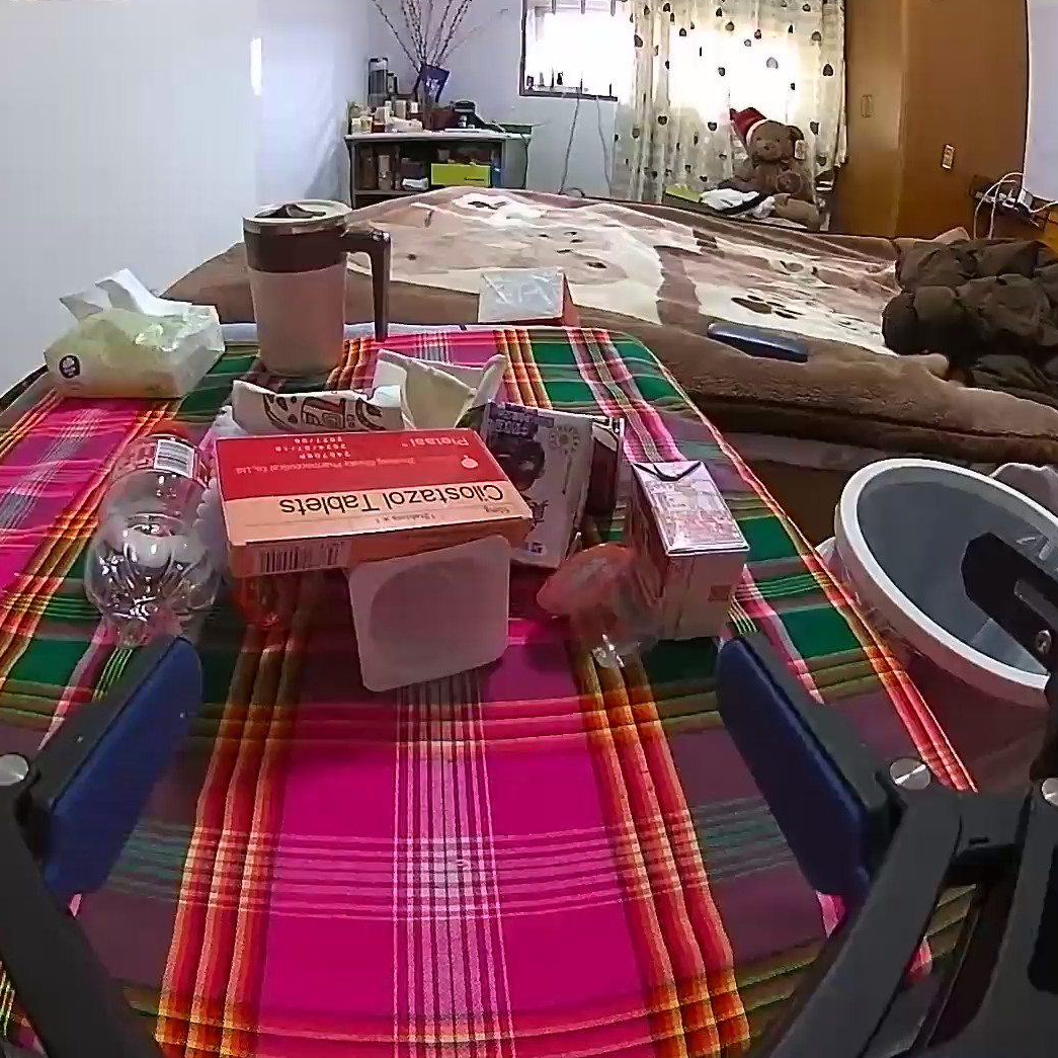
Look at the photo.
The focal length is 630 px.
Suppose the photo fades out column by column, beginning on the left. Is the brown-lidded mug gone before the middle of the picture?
yes
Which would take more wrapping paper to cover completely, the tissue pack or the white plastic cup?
the tissue pack
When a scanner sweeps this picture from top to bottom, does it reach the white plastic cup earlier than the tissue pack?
no
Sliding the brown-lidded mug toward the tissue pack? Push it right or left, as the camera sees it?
left
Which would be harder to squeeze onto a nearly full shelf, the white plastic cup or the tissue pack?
the tissue pack
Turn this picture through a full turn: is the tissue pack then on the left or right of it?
left
